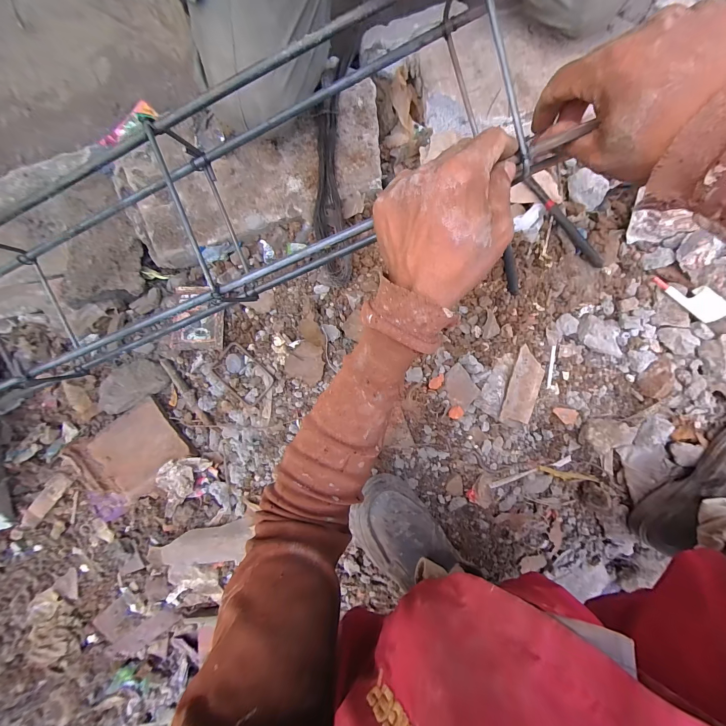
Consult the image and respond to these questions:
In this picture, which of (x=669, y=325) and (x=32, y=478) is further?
(x=32, y=478)

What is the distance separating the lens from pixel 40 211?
0.54m

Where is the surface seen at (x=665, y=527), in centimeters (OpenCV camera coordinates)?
(42.7, 23.2, 44.6)

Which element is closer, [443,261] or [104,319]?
[443,261]

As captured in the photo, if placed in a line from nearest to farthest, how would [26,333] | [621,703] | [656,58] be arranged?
[621,703] → [656,58] → [26,333]

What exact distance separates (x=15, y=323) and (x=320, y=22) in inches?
26.70

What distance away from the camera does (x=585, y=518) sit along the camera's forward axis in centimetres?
51.4

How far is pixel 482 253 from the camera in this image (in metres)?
0.20

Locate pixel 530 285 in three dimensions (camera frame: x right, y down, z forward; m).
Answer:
(0.239, -0.111, 0.451)

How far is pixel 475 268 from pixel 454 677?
20.6 centimetres

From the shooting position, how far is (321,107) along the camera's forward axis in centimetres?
46.3

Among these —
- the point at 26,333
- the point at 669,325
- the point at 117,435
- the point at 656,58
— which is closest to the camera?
the point at 656,58

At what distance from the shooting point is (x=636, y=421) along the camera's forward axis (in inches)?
18.33

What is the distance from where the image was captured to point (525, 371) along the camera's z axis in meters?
0.45

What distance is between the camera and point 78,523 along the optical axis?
548mm

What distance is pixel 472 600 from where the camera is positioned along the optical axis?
158 millimetres

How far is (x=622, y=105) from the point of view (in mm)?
180

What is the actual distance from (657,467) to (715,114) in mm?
510

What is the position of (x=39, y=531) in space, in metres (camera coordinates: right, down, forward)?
(-0.560, 0.292, 0.547)

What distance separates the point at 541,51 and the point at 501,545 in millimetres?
742

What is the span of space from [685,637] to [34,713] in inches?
38.66

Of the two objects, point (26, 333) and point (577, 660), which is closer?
point (577, 660)

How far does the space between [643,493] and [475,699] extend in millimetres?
547
